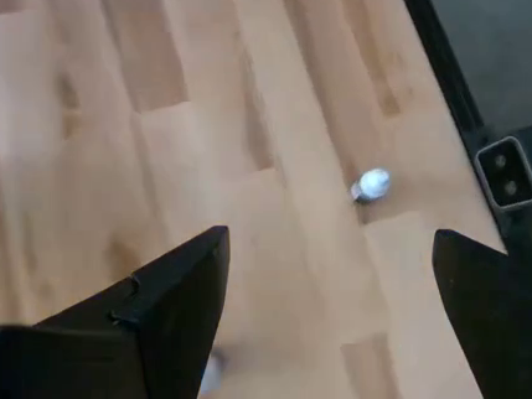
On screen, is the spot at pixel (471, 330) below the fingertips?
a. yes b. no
a.

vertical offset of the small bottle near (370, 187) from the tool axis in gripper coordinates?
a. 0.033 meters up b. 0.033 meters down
b.

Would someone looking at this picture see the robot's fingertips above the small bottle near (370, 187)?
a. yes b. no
b.

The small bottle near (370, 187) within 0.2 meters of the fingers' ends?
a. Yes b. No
a.

